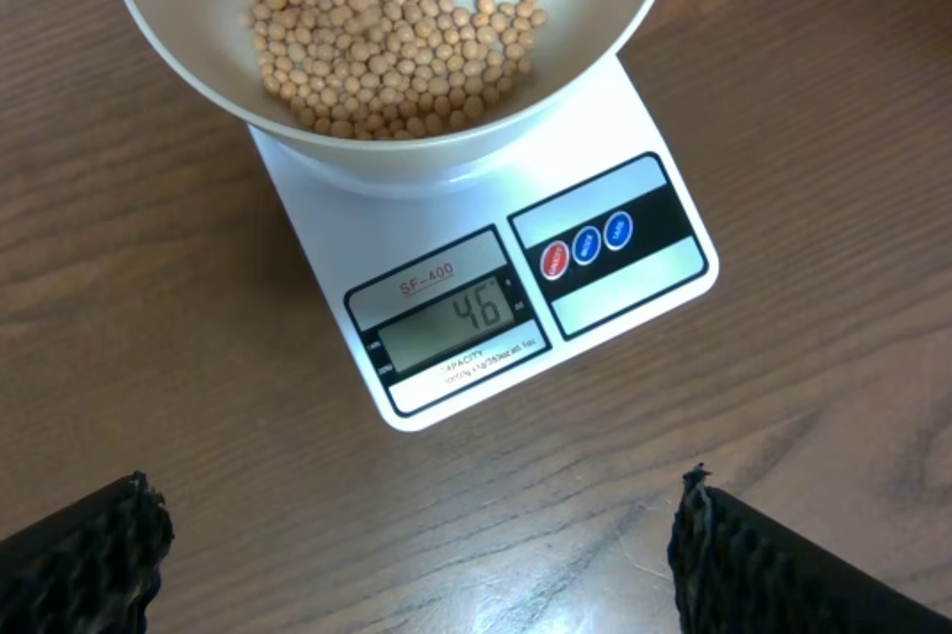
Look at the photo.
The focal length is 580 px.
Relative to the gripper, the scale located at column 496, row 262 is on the right.
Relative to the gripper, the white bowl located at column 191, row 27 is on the left.
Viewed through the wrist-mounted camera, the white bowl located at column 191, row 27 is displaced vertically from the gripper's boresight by seven centimetres up.
